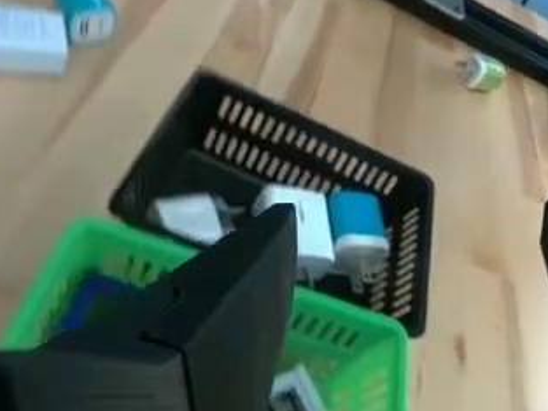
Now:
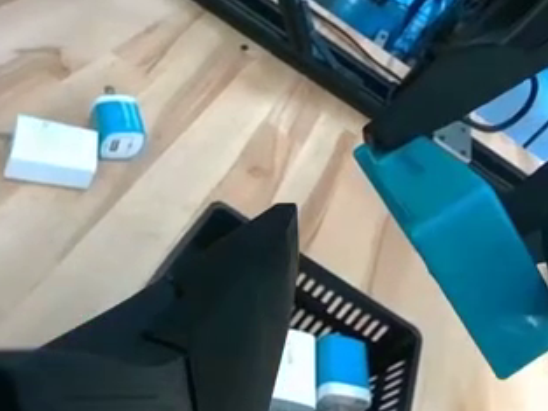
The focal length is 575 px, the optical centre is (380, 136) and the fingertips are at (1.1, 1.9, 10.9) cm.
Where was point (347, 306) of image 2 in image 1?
[353, 162]
